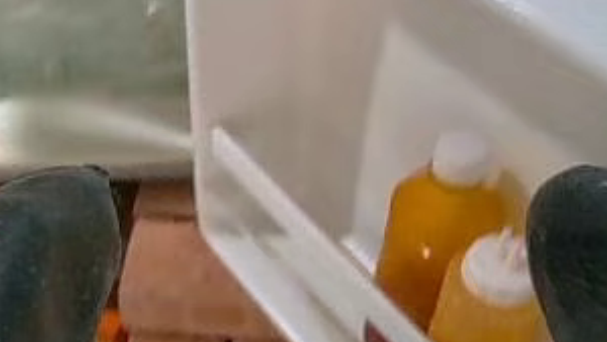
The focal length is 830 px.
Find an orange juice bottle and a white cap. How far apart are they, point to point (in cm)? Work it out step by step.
Orange juice bottle: pixel (448, 203), depth ≈ 43.1 cm
White cap: pixel (494, 268), depth ≈ 40.6 cm
Offset across the image ≈ 3.6 cm
Depth offset = 43.1 − 40.6 = 2.5 cm
Straight-line distance = √(offset across the image² + depth offset²) = √(3.6² + 2.5²) = 4.4 cm
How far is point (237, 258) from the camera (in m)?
0.607
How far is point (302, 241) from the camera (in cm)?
52.4
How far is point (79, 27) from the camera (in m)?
0.765
